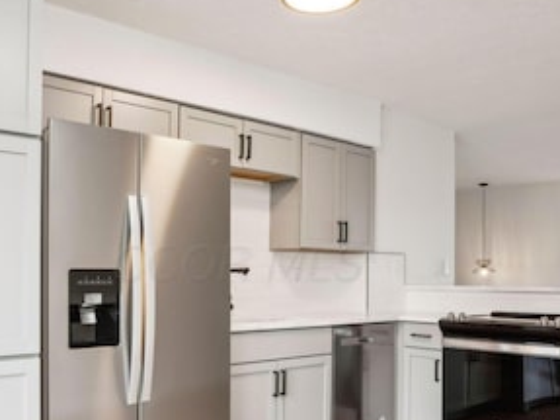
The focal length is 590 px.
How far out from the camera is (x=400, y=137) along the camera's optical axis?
4963mm

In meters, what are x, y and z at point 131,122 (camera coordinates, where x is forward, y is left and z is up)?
(3.14, 0.80, 0.46)

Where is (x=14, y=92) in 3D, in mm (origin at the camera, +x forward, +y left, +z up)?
(2165, 990, 430)

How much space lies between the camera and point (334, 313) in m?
4.42

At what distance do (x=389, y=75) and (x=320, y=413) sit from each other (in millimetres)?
2251

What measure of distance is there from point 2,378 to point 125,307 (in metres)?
0.59

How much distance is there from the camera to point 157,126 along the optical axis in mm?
3262

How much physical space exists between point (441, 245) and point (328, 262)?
4.34 ft

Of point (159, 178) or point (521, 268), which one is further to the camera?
point (521, 268)

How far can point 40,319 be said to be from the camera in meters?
2.19

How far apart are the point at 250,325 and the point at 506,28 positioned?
213cm

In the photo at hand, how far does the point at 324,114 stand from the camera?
4241 millimetres

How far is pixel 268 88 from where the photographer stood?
12.7 feet

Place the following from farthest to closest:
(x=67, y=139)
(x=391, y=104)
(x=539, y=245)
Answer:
(x=539, y=245) → (x=391, y=104) → (x=67, y=139)

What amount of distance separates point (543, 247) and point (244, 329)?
272 inches

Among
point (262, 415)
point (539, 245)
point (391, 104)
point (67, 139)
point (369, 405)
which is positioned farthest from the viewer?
point (539, 245)

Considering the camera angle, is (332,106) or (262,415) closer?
(262,415)

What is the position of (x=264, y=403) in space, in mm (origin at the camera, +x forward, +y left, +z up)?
(3329, 96, -1126)

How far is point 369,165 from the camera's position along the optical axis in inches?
182

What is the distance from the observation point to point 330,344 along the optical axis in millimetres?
3725

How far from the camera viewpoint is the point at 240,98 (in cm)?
371

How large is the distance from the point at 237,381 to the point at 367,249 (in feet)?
5.56

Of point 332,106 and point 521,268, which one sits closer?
point 332,106
